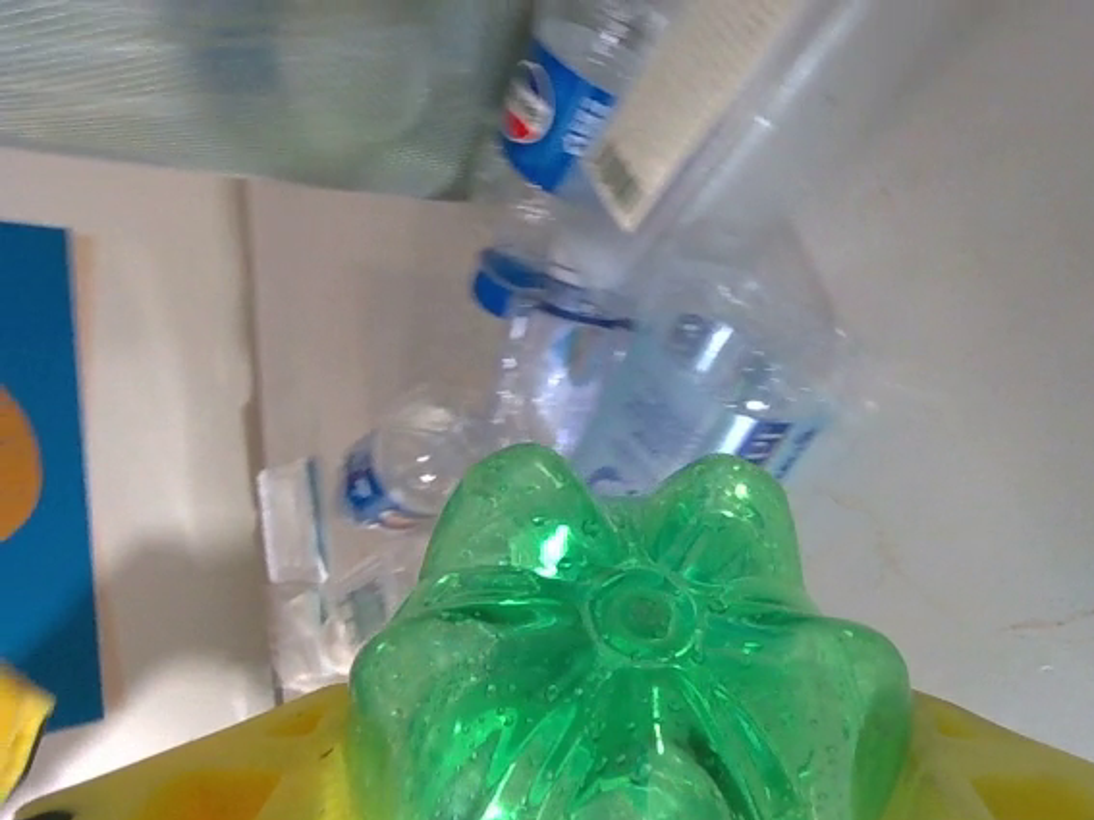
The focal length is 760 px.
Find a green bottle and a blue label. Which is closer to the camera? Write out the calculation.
Green bottle: at (614, 724), depth ≈ 7.3 cm
Blue label: at (560, 110), depth ≈ 25.5 cm
Comparison: 7.3 < 25.5
Closer to the camera: green bottle
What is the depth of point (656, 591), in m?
0.082
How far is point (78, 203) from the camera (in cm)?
63.3
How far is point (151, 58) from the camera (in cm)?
22.8
